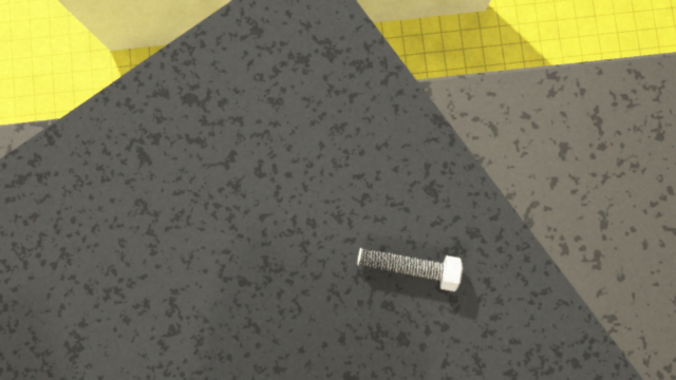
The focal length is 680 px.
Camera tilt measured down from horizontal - 83 deg
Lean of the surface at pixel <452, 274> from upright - 89 deg
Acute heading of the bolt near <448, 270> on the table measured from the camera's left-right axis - 10 deg
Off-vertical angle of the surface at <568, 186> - 90 deg
